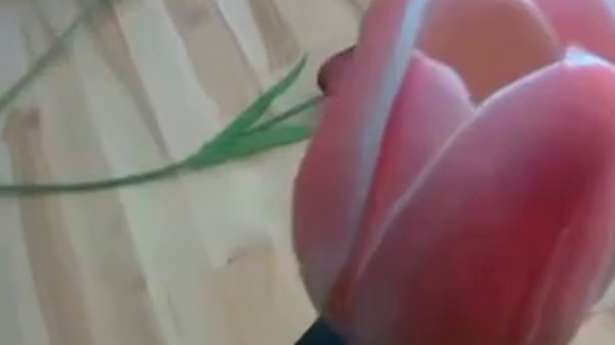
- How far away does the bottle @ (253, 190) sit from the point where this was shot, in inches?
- not found
- What's the range from the camera to the spot at (276, 24), in inches?
- 21.3 in
- Point to any bloom, then give the depth in inches.
- (469, 178), 2.7 in
- Tell me the distance between the camera and the spot at (440, 178). [inches]
- 2.8 in
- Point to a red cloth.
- not in frame
